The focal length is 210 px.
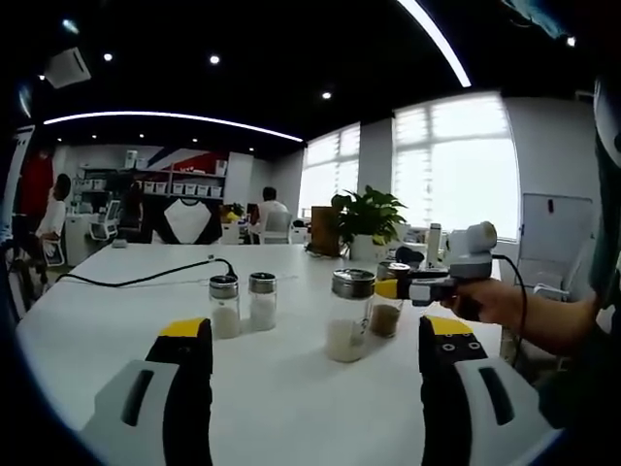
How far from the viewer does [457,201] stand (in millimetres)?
1888

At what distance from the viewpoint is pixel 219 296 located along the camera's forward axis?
246 mm

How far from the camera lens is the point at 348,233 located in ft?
3.162

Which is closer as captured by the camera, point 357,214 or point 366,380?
point 366,380

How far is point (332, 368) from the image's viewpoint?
0.710 feet

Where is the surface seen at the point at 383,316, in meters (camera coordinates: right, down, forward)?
(0.106, 0.138, 0.296)

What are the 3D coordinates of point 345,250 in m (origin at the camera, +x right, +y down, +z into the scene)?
(0.145, 0.103, 1.031)

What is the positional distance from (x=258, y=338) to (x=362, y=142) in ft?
10.630

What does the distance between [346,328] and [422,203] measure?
242.5cm

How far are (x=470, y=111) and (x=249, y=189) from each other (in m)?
5.037

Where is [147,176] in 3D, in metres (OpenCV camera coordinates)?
(-4.016, -1.284, 3.429)

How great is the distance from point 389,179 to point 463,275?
2.650m

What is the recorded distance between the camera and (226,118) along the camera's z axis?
2960 mm

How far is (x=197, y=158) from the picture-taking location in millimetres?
4226

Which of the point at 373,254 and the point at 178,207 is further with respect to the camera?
the point at 178,207

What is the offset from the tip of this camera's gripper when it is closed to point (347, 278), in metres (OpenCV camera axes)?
(0.038, 0.004, 0.105)

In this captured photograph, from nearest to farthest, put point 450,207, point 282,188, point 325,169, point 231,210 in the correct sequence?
point 450,207 → point 231,210 → point 325,169 → point 282,188

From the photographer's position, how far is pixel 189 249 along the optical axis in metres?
0.825

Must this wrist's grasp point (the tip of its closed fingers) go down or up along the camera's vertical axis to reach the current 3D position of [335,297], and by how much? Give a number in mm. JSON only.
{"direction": "down", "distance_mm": 29}

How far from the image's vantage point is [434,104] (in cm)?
197.0

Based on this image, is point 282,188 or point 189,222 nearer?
point 189,222

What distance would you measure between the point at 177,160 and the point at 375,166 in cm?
452.7

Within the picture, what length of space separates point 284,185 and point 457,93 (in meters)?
4.213

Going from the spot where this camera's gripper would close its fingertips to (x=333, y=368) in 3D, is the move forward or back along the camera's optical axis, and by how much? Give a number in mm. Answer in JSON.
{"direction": "forward", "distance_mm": 92}

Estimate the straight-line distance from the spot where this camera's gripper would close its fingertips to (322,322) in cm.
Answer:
24.9

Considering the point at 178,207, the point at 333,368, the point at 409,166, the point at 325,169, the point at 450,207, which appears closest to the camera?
the point at 333,368

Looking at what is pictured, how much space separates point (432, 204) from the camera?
7.054ft
